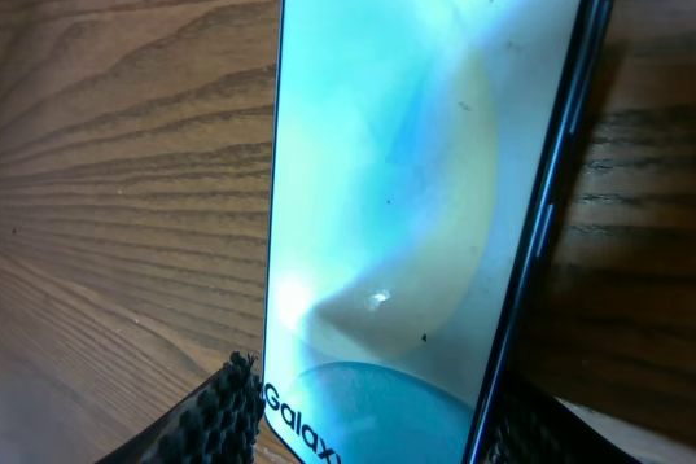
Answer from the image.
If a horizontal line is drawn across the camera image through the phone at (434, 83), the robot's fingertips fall below it.
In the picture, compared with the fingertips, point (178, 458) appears lower.
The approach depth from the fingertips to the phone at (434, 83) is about 1.9 cm.
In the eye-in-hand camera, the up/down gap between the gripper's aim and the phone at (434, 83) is 6.2 cm up.
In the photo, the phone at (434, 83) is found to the right of the gripper.
